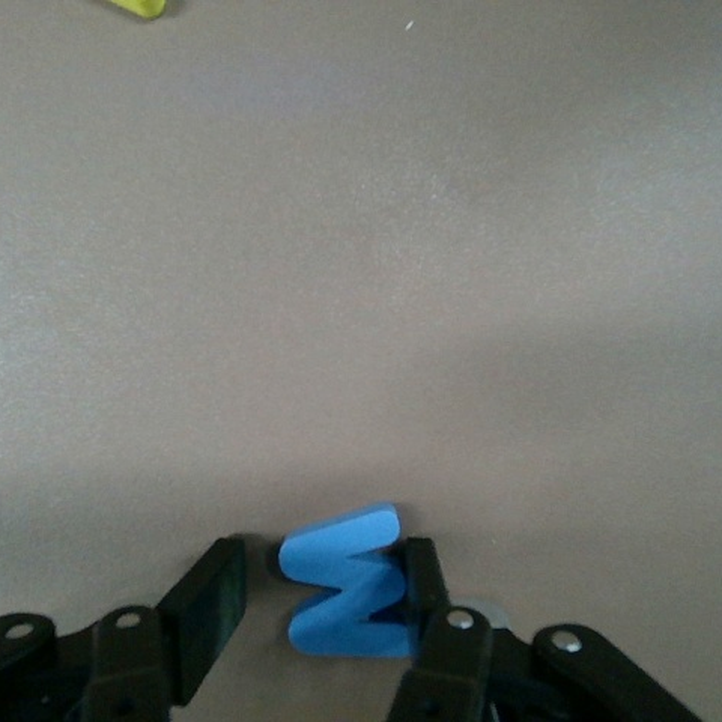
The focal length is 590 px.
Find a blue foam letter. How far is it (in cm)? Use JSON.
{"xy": [331, 552], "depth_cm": 14.5}
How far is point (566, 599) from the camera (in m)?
0.158
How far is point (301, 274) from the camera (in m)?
0.153
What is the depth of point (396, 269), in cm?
15.4
